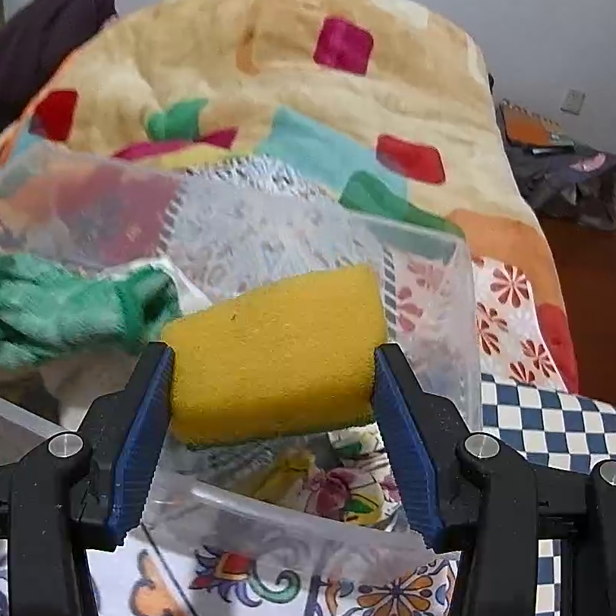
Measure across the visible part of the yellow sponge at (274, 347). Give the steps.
Real size ≈ 4.1 cm
Edge pixels: (266, 285), (286, 434)
Size in pixels = sqrt((286 - 266)^2 + (434 - 285)^2) = 150 px
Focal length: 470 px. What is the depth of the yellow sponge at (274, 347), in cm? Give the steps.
Distance = focal length * real size / size in pixels = 470 * 4.1 / 150 = 12.8 cm
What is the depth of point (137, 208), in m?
0.287
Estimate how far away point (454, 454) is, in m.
0.072
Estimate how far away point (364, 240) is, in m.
0.243
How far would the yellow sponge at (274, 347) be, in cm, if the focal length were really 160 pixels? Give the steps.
Distance = focal length * real size / size in pixels = 160 * 4.1 / 150 = 4.4 cm
